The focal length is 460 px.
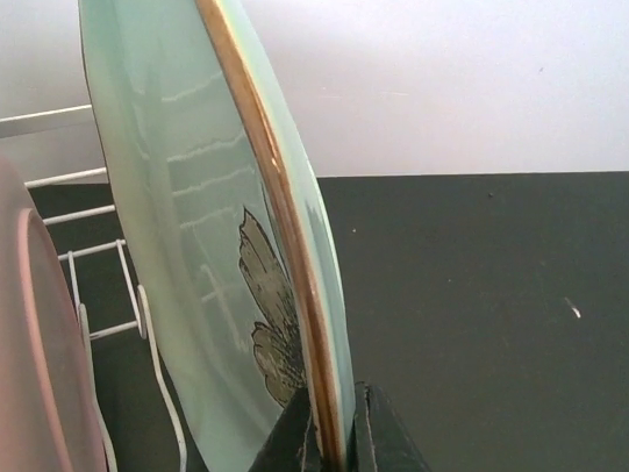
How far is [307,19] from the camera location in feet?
0.908

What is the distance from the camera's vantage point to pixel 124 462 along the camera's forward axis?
24.0 cm

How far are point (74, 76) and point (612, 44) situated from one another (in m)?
0.362

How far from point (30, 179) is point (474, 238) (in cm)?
34.4

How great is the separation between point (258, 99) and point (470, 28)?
0.275 meters

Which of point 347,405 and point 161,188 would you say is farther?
point 161,188

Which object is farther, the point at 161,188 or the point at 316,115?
the point at 316,115

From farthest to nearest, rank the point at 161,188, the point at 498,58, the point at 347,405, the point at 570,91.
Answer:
the point at 570,91
the point at 498,58
the point at 161,188
the point at 347,405

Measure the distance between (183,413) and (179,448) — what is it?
0.062 ft

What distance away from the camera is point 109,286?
11.80 inches

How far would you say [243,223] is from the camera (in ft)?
0.419

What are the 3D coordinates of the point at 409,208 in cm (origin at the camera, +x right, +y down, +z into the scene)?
(7.8, -2.2, 37.4)

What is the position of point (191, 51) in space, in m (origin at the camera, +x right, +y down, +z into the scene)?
(-0.031, -0.046, 0.116)

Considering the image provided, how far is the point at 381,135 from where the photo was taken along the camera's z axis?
0.359 m

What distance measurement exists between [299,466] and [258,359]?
8.7cm

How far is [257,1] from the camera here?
0.265m

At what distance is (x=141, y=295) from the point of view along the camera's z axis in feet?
0.776

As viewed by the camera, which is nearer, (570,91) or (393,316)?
(393,316)

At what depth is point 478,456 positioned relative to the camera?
26.4 centimetres

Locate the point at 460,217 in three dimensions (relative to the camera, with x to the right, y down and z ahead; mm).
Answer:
(121, -15, 375)

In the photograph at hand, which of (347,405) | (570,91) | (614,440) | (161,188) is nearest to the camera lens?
(347,405)

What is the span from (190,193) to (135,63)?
0.139 feet

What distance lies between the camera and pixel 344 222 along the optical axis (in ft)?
1.170
